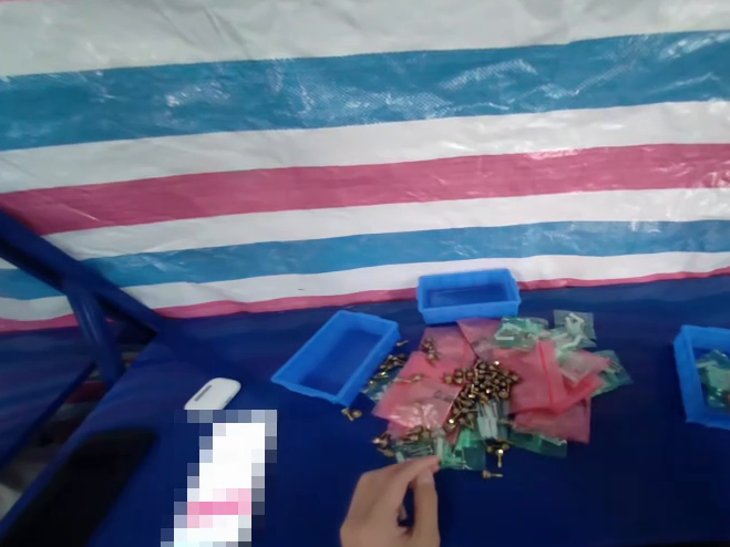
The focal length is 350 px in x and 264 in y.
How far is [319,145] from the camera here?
0.423m

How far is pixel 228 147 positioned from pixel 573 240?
18.45 inches

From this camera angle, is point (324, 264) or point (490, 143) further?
point (324, 264)

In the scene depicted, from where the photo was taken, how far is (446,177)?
1.414 feet

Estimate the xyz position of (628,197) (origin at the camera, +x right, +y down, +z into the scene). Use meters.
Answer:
(0.347, -0.137, 0.398)

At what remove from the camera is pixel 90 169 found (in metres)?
0.500

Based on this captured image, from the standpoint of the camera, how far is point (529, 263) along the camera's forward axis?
0.519 meters

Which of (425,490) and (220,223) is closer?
(425,490)

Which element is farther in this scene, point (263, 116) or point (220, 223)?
point (220, 223)

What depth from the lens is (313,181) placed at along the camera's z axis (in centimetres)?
47.0

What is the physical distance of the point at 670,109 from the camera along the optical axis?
1.045 ft

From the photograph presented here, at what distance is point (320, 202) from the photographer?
0.496 metres

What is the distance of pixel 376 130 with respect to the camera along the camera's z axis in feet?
1.301

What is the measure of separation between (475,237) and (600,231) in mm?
184

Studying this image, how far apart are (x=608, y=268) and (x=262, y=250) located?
0.533 meters

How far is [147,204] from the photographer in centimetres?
52.6

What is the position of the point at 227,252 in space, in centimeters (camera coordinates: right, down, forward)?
(-18.8, -3.9, 56.9)

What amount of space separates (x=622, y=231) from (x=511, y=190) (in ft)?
0.622

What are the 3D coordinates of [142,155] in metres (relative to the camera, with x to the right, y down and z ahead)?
(-0.238, -0.173, 0.474)

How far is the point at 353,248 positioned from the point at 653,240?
44.0 cm

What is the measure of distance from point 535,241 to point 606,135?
0.658 feet
